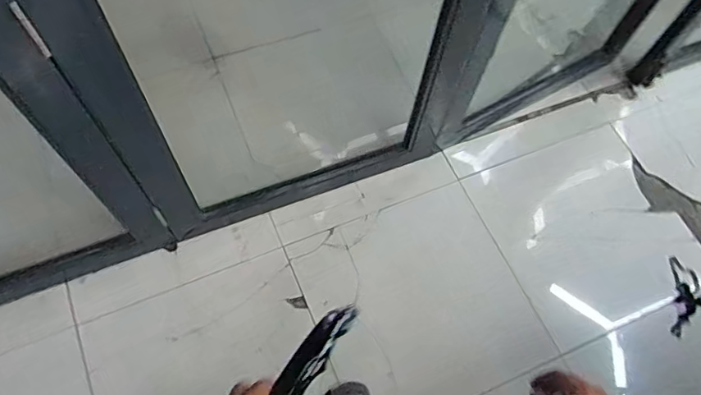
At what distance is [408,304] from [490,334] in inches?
9.22

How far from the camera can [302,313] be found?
4.662 feet

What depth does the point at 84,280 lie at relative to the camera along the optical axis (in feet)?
4.547

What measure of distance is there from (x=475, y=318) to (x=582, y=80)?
3.204 feet

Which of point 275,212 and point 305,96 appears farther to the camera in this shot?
point 305,96

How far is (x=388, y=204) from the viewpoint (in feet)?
5.118

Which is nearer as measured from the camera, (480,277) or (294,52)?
(480,277)

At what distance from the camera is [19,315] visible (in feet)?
4.336

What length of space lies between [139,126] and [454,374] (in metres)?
0.985

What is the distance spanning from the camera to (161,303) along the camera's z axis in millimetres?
1417

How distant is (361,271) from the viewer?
1.487 meters

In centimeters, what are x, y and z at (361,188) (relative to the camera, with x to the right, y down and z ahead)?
(3.5, -2.7, 158.1)

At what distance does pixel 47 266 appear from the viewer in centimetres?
142.3

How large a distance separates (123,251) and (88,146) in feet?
1.613

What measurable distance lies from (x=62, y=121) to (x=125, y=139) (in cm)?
12.8

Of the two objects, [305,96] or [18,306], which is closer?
[18,306]

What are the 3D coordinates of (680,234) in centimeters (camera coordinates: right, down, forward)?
(98.0, 11.0, 154.1)

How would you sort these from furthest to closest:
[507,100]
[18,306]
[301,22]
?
[301,22], [507,100], [18,306]

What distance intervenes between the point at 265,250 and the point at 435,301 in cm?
50.6

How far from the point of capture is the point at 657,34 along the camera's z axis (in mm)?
1695

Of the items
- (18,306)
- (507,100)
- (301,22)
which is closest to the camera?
(18,306)

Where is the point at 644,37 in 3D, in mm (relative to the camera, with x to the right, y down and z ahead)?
(967, -525, 1721)

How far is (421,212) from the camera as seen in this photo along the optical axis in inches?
60.80
